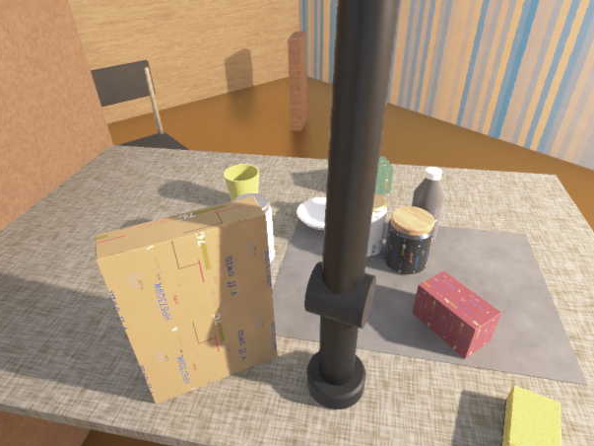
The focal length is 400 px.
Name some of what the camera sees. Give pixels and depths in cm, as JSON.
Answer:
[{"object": "cup", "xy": [241, 175], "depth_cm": 100.5}, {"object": "box", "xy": [455, 314], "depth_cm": 62.9}, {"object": "sponge", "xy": [530, 426], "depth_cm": 52.2}]

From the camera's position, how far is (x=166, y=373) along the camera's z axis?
56.9cm

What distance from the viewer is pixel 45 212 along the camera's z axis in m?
1.01

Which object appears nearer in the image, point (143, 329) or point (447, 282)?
point (143, 329)

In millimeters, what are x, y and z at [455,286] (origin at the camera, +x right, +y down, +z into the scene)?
(266, 107, 676)

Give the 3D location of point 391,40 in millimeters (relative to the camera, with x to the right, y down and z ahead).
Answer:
(79, -153, 337)

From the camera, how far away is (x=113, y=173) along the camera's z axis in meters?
1.18

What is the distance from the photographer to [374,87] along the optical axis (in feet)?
1.15

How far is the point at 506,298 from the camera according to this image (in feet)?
2.46

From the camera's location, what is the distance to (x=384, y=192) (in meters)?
1.05

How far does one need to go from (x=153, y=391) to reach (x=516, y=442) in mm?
488

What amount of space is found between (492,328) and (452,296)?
0.07m

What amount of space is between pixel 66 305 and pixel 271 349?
0.41 meters

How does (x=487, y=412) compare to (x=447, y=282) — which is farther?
(x=447, y=282)

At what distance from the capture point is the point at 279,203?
1.02m

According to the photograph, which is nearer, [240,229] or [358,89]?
[358,89]

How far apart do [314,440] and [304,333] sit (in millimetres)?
180

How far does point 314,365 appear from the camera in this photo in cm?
60.3
